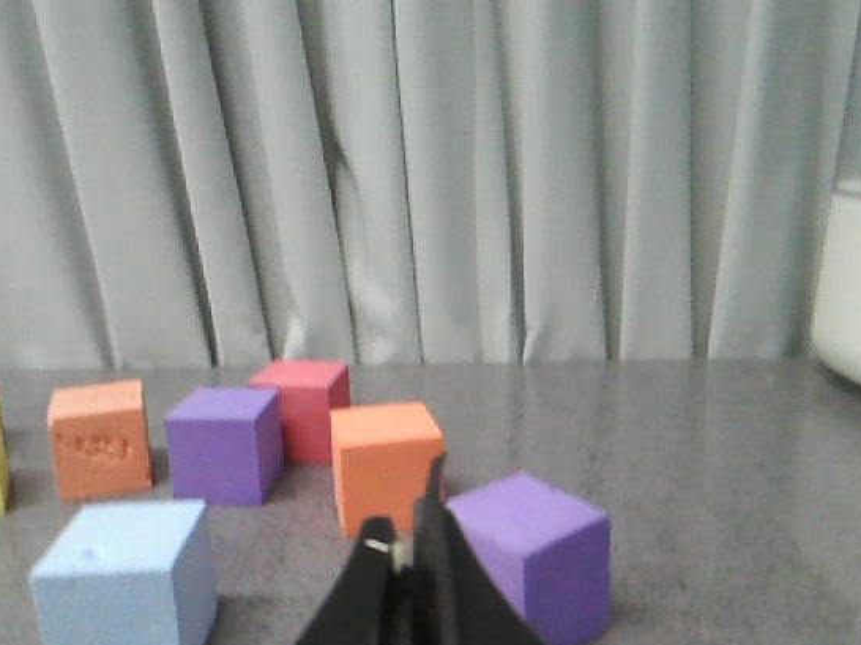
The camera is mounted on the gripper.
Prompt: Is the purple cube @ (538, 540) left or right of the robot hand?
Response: right

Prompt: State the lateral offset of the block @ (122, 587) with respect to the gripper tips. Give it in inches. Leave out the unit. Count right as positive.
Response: -4.6

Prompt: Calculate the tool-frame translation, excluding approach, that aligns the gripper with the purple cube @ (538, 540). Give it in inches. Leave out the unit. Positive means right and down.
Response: [2.2, 4.6]

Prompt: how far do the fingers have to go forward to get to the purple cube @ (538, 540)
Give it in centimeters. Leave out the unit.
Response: 18.7

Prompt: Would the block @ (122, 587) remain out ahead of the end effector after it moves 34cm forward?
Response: no

